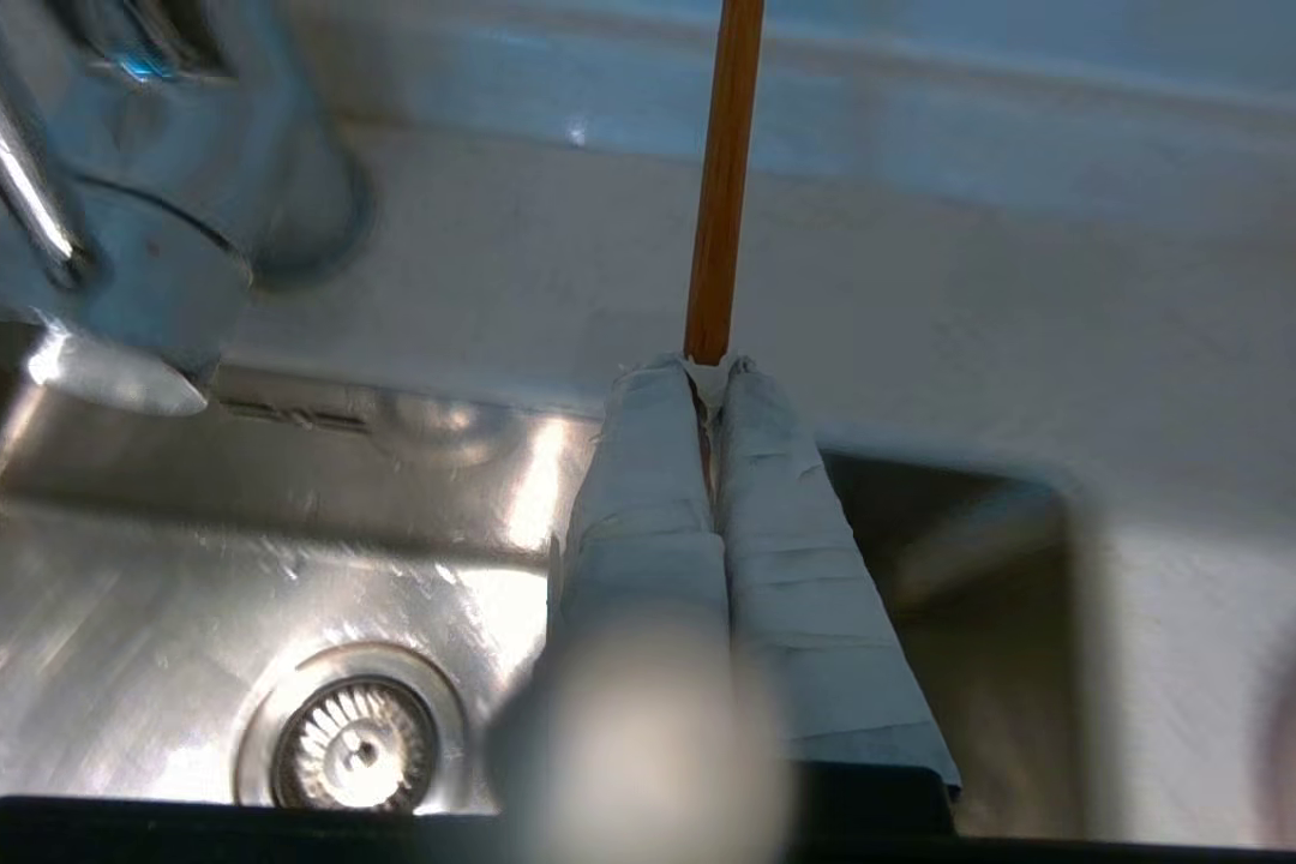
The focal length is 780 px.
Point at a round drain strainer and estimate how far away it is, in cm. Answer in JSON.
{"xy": [359, 742], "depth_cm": 39.3}
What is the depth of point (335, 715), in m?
0.397
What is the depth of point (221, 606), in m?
0.413
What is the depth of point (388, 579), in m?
0.421
